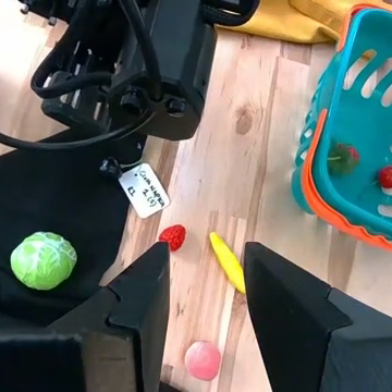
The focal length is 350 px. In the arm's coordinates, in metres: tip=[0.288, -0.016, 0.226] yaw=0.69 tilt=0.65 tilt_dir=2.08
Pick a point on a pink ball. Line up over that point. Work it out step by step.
Pink ball: pixel (202, 359)
Spot straight below the gripper: (159, 289)
Offset right in the picture ≈ 0.039 m
Offset up in the picture ≈ -0.062 m
Picture right, in the arm's axes = (cos(yaw), sin(yaw)) = (cos(0.69), sin(0.69)) = (0.771, 0.637)
Picture up, in the arm's axes = (-sin(yaw), cos(yaw)) = (-0.637, 0.771)
Move = offset right * picture right + offset up * picture up = 0.039 * (0.771, 0.637) + (-0.062) * (-0.637, 0.771) = (0.070, -0.023) m
Target = tip + move = (0.288, -0.016) + (0.070, -0.023) = (0.358, -0.039) m
Length of the move = sqrt(0.070^2 + (-0.023)^2) = 0.074 m
Already lined up (within 0.02 m)? 0.074 >= 0.02, so no
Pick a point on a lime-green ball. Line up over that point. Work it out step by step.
Lime-green ball: pixel (43, 260)
Spot straight below the gripper: (159, 289)
Offset right in the picture ≈ -0.099 m
Offset up in the picture ≈ 0.020 m
Picture right, in the arm's axes = (cos(yaw), sin(yaw)) = (cos(0.69), sin(0.69)) = (0.771, 0.637)
Picture up, in the arm's axes = (-sin(yaw), cos(yaw)) = (-0.637, 0.771)
Move = offset right * picture right + offset up * picture up = -0.099 * (0.771, 0.637) + 0.020 * (-0.637, 0.771) = (-0.089, -0.048) m
Target = tip + move = (0.288, -0.016) + (-0.089, -0.048) = (0.199, -0.064) m
Length of the move = sqrt((-0.089)^2 + (-0.048)^2) = 0.101 m
Already lined up (within 0.02 m)? 0.101 >= 0.02, so no
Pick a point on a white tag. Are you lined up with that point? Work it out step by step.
White tag: pixel (147, 187)
Spot straight below the gripper: (159, 289)
Offset right in the picture ≈ -0.015 m
Offset up in the picture ≈ 0.100 m
Picture right, in the arm's axes = (cos(yaw), sin(yaw)) = (cos(0.69), sin(0.69)) = (0.771, 0.637)
Picture up, in the arm's axes = (-sin(yaw), cos(yaw)) = (-0.637, 0.771)
Move = offset right * picture right + offset up * picture up = -0.015 * (0.771, 0.637) + 0.100 * (-0.637, 0.771) = (-0.075, 0.068) m
Target = tip + move = (0.288, -0.016) + (-0.075, 0.068) = (0.213, 0.052) m
Length of the move = sqrt((-0.075)^2 + 0.068^2) = 0.101 m
Lined up (within 0.02 m)? 0.101 >= 0.02, so no
